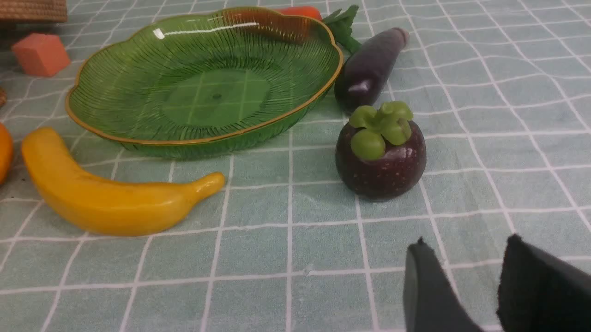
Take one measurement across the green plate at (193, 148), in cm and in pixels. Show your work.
Actual size ≈ 23.9 cm
Edges: (65, 104), (342, 64)
Size in the image = √((342 - 65)² + (104 - 64)²) = 280 px
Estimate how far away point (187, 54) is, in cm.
47.3
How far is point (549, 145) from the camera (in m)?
0.326
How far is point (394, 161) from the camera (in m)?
0.266
